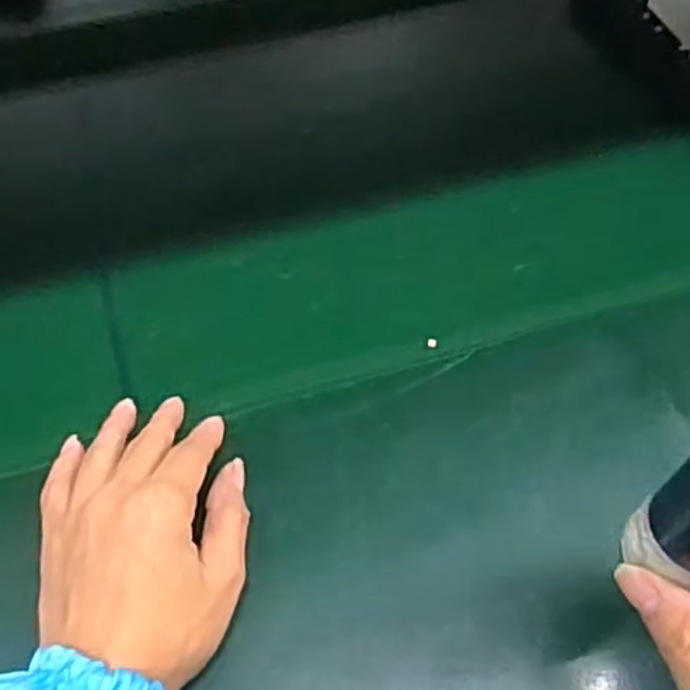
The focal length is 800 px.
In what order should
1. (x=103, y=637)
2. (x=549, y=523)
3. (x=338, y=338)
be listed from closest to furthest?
(x=103, y=637) < (x=549, y=523) < (x=338, y=338)

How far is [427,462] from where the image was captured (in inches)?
15.38

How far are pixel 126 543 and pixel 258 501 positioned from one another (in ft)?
0.248

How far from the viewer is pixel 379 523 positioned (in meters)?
0.375

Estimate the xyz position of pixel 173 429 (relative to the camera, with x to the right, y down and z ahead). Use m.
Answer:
(-0.084, 0.042, 0.389)

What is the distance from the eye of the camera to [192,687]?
1.095ft

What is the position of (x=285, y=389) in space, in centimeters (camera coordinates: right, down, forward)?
(-3.1, 2.3, 41.6)

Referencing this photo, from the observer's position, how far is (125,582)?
1.024 ft

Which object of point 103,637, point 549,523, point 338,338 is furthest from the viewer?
point 338,338

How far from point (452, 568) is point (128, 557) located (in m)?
0.144

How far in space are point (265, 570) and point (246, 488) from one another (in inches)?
1.54

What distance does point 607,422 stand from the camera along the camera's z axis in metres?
0.390

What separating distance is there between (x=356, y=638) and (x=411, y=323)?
0.561ft

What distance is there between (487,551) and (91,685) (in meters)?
0.177

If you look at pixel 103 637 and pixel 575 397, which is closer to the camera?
pixel 103 637

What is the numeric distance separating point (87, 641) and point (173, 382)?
14.9 cm

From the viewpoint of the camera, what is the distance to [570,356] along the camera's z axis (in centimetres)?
41.4

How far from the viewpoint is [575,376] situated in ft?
1.336

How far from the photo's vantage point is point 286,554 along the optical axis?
36.7 cm

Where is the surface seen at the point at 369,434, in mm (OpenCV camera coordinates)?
(12, 45, 399)

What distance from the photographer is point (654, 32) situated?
532 millimetres

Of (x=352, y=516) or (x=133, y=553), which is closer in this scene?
(x=133, y=553)
